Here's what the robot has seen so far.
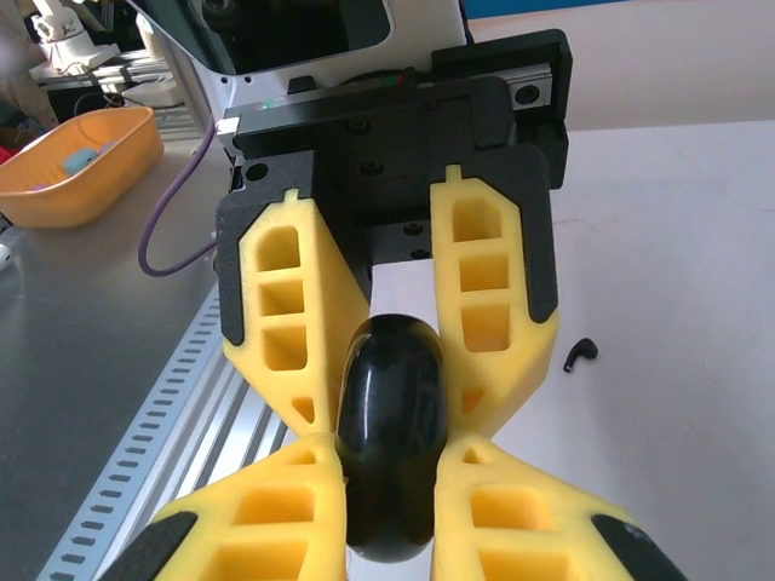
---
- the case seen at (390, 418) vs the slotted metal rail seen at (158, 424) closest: case
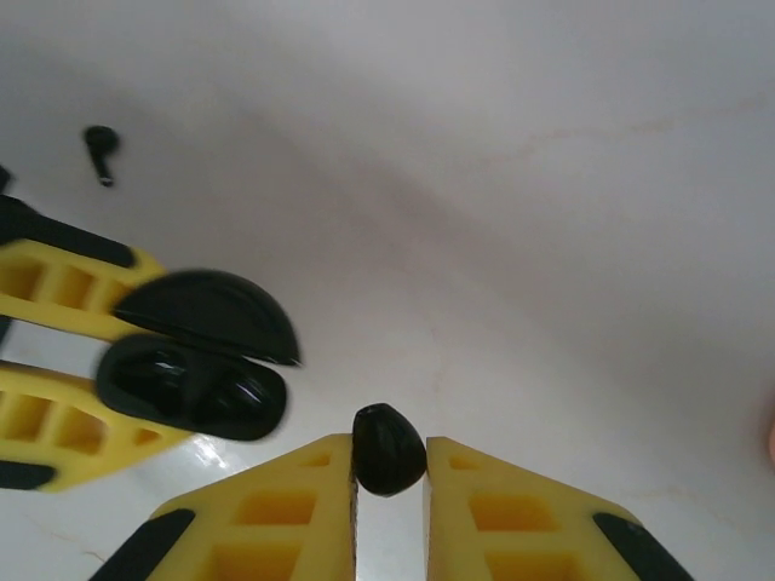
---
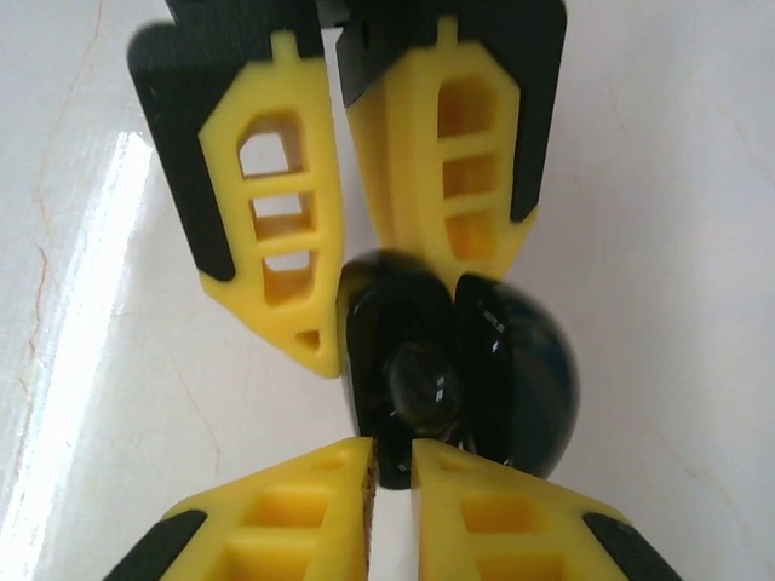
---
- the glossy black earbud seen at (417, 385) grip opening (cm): 1.3
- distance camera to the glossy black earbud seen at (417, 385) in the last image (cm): 7.8
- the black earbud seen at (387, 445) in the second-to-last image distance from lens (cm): 8.3
